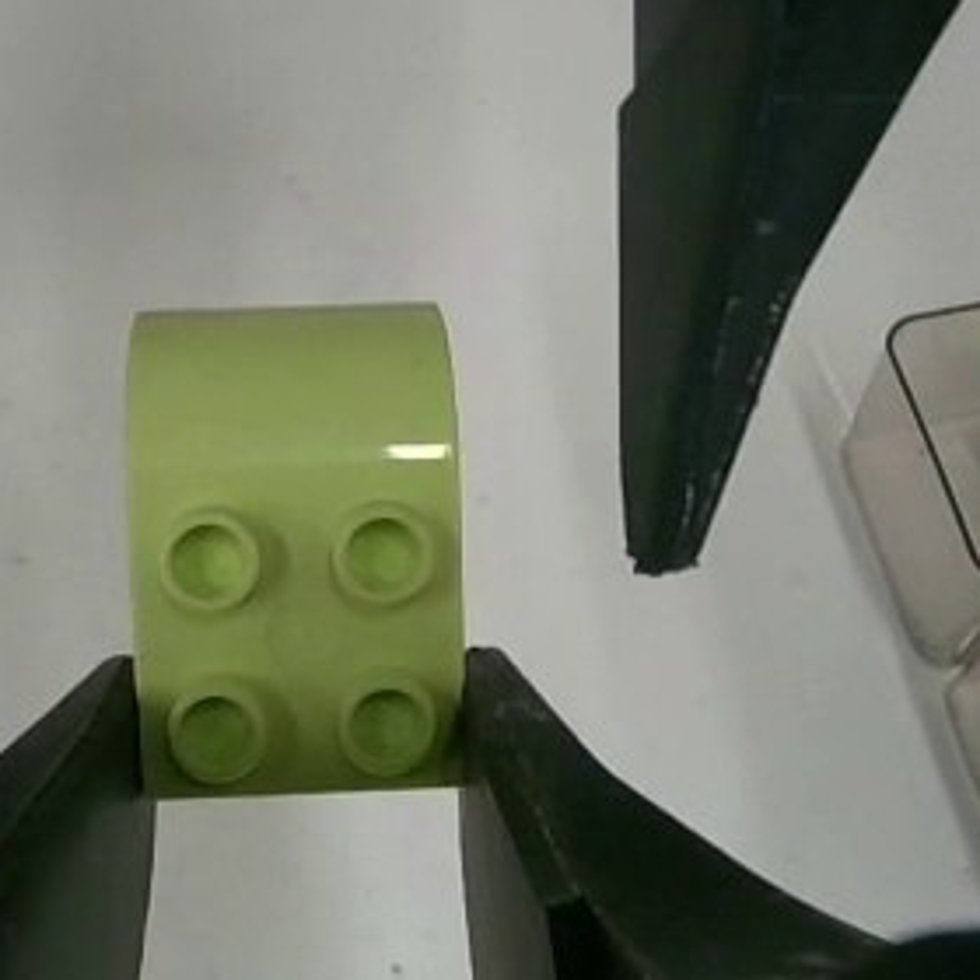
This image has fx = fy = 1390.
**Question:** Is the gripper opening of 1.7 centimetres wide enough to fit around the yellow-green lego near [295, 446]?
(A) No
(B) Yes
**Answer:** A

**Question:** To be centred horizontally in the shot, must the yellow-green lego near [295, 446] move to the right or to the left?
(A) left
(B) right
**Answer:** B

